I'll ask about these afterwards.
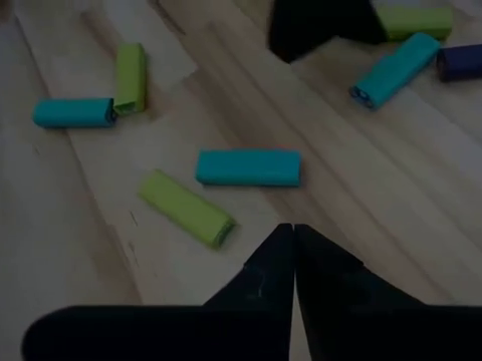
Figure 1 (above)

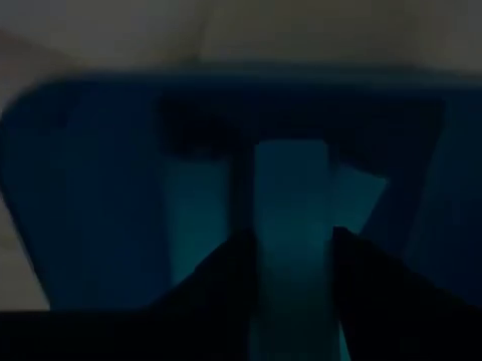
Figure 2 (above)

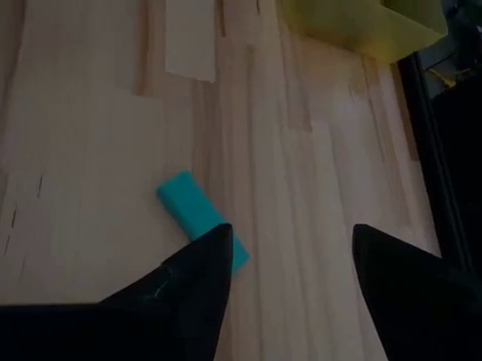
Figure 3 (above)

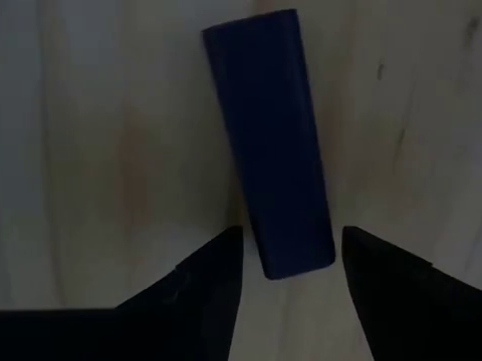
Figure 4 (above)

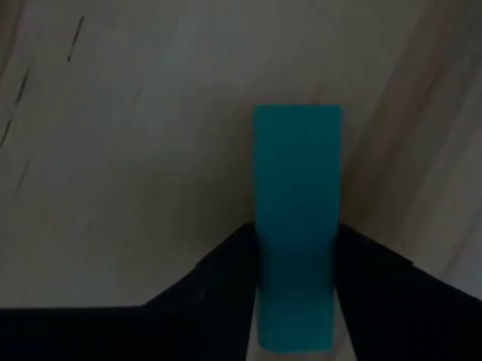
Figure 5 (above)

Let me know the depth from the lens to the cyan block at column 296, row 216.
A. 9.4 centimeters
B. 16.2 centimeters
A. 9.4 centimeters
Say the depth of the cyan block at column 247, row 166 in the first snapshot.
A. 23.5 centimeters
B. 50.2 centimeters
A. 23.5 centimeters
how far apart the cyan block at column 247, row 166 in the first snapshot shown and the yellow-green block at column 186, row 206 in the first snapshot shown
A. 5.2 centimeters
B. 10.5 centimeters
A. 5.2 centimeters
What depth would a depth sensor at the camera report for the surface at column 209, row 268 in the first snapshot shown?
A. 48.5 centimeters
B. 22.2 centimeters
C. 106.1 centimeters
B. 22.2 centimeters
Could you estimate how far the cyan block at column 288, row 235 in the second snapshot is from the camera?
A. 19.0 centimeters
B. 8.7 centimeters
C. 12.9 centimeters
B. 8.7 centimeters
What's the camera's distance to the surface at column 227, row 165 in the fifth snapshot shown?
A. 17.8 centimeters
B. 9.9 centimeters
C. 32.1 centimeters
B. 9.9 centimeters
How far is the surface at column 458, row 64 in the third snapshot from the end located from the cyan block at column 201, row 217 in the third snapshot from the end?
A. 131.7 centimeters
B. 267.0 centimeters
B. 267.0 centimeters
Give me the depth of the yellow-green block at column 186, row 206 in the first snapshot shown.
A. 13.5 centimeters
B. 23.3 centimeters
B. 23.3 centimeters
